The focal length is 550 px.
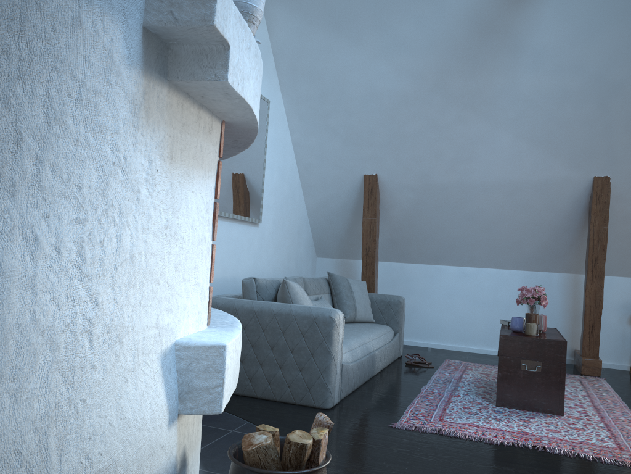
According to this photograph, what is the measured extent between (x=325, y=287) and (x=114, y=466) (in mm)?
3978

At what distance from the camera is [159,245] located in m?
1.47

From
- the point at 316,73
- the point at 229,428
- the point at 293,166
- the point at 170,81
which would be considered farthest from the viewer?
the point at 293,166

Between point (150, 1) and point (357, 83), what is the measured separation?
13.4ft

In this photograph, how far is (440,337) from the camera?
20.5 ft

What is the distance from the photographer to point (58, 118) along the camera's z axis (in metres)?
1.15

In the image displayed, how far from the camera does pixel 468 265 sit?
243 inches

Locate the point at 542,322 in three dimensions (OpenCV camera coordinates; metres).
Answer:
(1.67, 0.63, 4.02)

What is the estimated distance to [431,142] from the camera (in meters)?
5.40

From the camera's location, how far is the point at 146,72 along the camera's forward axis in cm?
139

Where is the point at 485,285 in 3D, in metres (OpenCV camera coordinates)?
(1.91, 0.54, 6.13)

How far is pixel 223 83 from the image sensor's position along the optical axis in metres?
1.49

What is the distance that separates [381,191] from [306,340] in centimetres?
288

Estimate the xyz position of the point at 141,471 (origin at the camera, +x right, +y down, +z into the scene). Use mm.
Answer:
(-426, 572, 1337)

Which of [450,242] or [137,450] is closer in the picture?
[137,450]

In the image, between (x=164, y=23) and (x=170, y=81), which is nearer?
(x=164, y=23)

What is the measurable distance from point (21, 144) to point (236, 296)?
3.04 m

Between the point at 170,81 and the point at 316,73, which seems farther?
the point at 316,73

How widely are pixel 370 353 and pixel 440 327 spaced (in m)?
2.16

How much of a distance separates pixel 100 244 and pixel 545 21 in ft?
14.3

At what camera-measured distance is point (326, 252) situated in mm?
6726

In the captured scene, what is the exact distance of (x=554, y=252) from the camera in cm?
575

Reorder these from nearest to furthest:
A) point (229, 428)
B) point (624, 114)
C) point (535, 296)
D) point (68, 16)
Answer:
1. point (68, 16)
2. point (229, 428)
3. point (535, 296)
4. point (624, 114)
